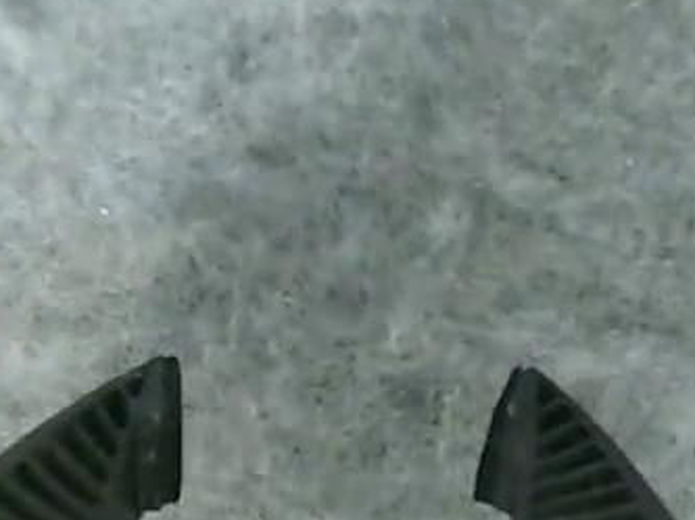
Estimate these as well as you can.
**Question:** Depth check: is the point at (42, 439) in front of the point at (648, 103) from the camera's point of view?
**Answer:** yes

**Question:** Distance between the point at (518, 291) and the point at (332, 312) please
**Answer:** 3 cm

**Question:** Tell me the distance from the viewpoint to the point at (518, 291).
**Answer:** 14 cm

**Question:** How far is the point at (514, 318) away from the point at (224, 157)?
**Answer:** 5 cm

